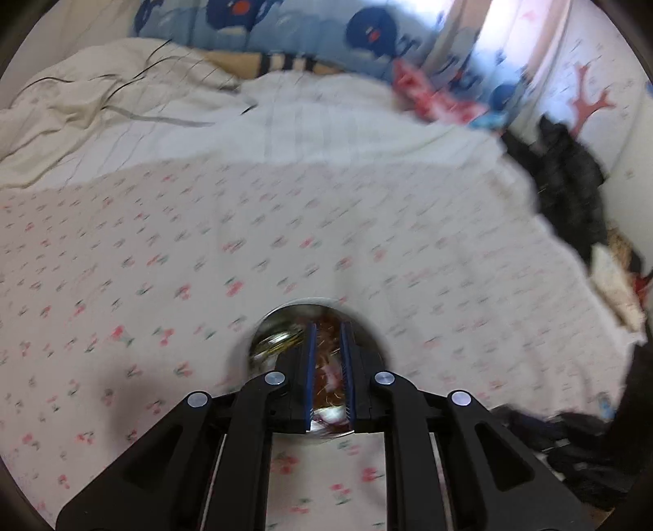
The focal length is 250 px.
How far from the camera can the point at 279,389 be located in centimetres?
7.3

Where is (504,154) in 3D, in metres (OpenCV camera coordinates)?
(0.665, -0.411, 0.686)

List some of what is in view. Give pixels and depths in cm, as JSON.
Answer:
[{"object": "metal tin", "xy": [260, 341], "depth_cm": 15.6}]

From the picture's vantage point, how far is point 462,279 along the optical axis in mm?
282

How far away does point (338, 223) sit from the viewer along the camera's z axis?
28.6 cm

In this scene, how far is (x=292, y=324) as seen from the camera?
0.168 meters

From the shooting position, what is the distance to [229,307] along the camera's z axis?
7.78 inches

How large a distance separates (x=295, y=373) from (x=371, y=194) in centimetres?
29.5

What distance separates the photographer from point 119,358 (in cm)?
13.0

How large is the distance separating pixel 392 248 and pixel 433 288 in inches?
2.61

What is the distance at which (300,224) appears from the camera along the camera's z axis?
0.892ft

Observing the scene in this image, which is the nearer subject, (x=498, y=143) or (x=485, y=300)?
(x=485, y=300)

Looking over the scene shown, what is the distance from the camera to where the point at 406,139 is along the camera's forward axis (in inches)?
19.49

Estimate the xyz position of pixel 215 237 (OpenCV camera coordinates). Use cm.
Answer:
(-10.8, -2.8, 23.1)

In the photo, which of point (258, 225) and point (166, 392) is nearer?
point (166, 392)

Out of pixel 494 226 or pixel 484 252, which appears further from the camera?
pixel 494 226

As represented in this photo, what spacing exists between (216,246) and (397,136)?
1.496ft

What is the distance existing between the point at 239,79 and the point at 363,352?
760 millimetres
